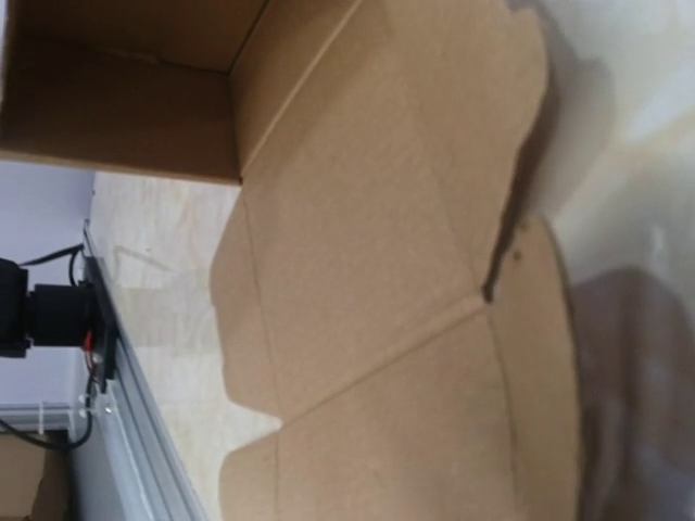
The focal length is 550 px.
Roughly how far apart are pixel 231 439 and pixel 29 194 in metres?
0.575

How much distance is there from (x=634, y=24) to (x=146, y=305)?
1.115ft

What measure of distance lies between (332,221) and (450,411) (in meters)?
0.068

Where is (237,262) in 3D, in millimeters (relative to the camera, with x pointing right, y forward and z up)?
(-43, 224, -1)

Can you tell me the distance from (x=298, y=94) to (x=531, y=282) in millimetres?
115

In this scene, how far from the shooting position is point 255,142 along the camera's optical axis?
0.697 feet

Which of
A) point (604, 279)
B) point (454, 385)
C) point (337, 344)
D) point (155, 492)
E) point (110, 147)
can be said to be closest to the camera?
point (604, 279)

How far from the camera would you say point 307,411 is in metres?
0.169

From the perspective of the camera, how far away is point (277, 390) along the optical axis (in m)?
0.188

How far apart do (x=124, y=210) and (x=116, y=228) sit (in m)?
0.036

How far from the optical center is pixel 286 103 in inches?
7.53

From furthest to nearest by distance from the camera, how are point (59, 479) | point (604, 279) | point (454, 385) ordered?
point (59, 479), point (454, 385), point (604, 279)

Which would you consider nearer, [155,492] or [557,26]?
[557,26]

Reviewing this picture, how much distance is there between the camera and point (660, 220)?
0.081 m

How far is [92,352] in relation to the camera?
0.488 metres

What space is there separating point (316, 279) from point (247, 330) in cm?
5.7

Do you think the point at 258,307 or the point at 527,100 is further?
the point at 258,307

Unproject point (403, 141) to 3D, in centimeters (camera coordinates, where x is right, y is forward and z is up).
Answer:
(1.5, 13.5, 3.0)

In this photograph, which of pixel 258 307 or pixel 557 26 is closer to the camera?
pixel 557 26

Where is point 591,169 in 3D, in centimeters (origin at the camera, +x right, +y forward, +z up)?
(4.4, 9.3, 1.6)

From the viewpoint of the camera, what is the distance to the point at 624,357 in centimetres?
8.5

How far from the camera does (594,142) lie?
0.303 feet

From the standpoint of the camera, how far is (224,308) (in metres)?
0.235
